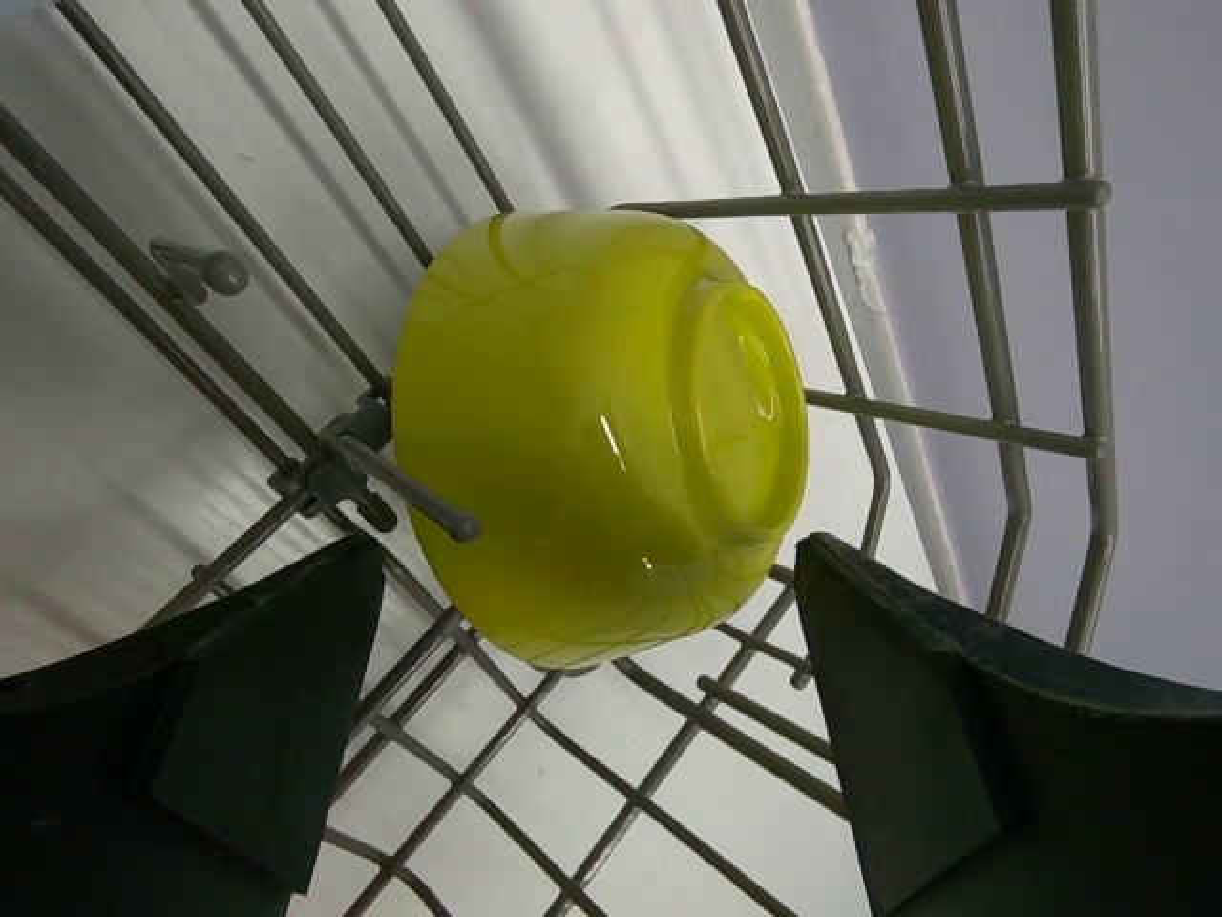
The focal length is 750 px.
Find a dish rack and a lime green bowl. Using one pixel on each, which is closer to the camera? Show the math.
Dish rack: at (176, 276), depth ≈ 16.6 cm
Lime green bowl: at (600, 386), depth ≈ 13.7 cm
Depths: 13.7 < 16.6
Closer: lime green bowl
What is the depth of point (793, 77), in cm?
29.1
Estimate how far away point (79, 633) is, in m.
0.177
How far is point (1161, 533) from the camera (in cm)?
36.1
